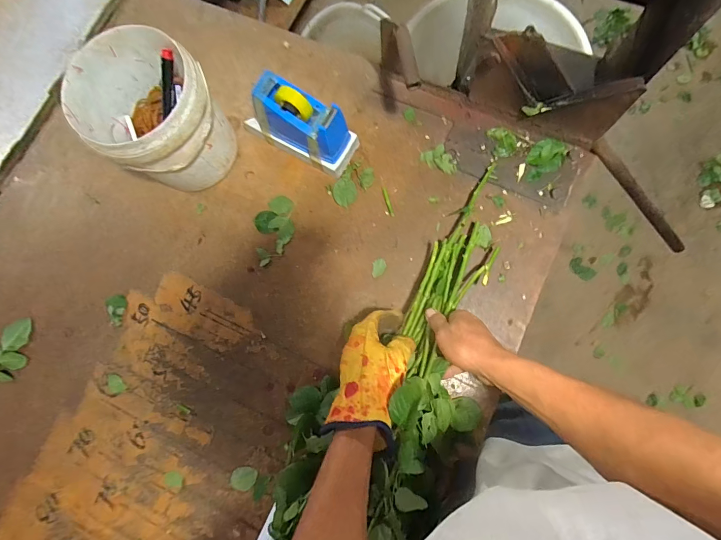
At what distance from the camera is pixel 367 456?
39.2cm

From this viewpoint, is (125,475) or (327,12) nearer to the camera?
(125,475)

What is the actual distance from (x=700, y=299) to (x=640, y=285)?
0.179m

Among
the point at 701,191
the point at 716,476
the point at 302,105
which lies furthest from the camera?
the point at 701,191

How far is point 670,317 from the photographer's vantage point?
1.197 meters

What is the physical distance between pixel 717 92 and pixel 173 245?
5.749 feet

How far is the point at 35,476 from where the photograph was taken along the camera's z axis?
0.545 m

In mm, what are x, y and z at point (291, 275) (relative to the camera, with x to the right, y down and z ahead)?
(-108, 8, 580)

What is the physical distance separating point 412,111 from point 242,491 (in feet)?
2.091

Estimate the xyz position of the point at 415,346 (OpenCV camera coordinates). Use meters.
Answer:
(0.074, 0.103, 0.495)

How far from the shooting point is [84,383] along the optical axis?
56.5cm

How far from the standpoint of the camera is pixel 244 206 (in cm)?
59.6

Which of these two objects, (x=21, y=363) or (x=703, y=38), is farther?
(x=703, y=38)

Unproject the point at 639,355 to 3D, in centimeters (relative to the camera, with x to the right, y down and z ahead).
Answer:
(90.8, 27.8, 119.1)

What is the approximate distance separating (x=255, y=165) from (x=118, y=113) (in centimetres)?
20.3

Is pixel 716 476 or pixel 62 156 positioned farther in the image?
pixel 62 156

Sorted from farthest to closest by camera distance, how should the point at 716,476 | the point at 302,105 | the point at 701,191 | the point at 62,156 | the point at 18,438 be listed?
the point at 701,191 → the point at 62,156 → the point at 18,438 → the point at 302,105 → the point at 716,476

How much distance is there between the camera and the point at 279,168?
60.3 centimetres

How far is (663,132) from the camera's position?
4.190ft

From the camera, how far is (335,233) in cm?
58.3

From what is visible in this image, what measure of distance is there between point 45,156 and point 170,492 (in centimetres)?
58.4

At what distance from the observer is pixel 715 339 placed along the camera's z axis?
3.837ft

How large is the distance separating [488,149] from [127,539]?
0.789 m
